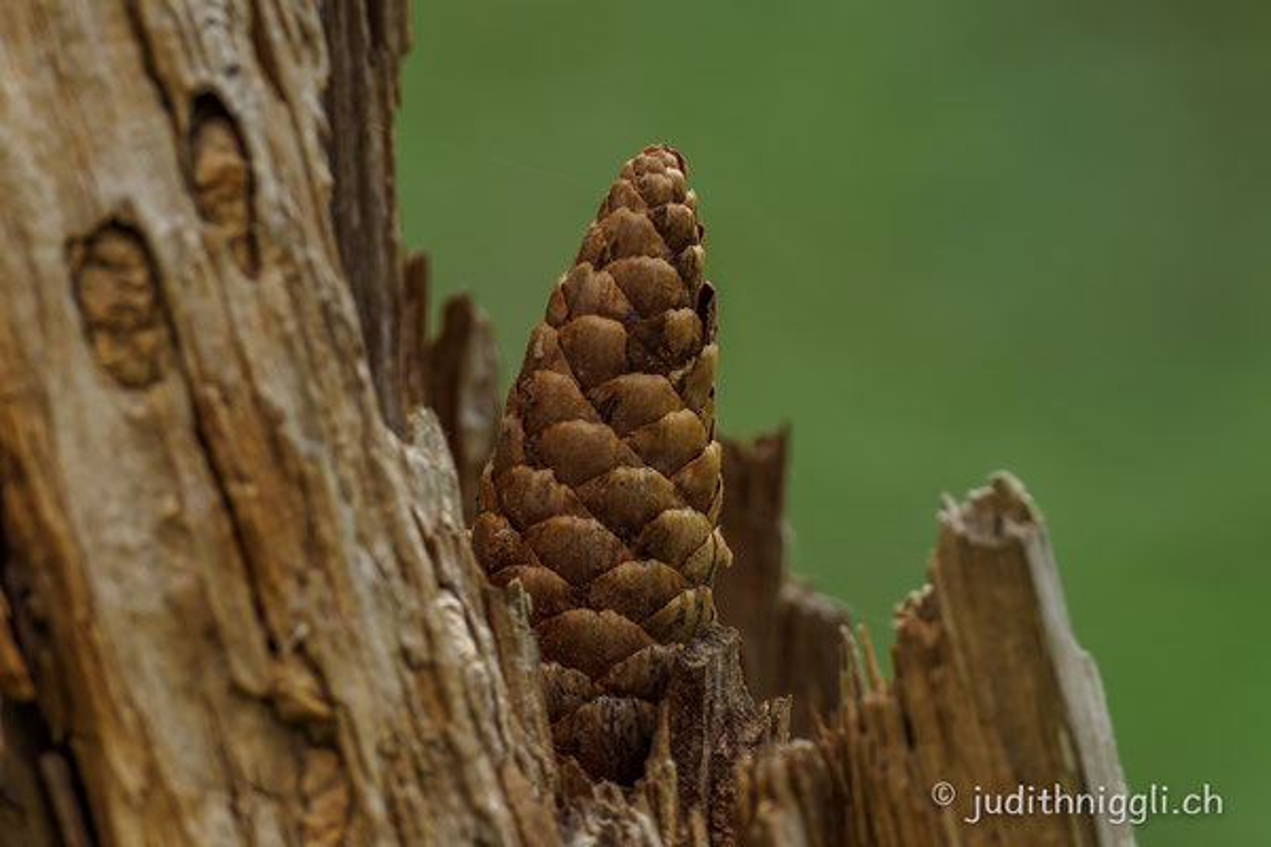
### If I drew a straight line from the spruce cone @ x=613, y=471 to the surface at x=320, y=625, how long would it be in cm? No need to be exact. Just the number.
6

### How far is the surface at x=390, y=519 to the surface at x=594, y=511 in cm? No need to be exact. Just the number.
4

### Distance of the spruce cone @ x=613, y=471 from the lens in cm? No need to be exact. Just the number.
34

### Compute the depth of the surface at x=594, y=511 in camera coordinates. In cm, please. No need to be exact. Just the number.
34

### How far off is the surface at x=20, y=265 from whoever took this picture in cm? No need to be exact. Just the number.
30

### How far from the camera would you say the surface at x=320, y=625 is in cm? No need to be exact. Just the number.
31

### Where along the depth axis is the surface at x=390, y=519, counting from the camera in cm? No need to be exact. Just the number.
31

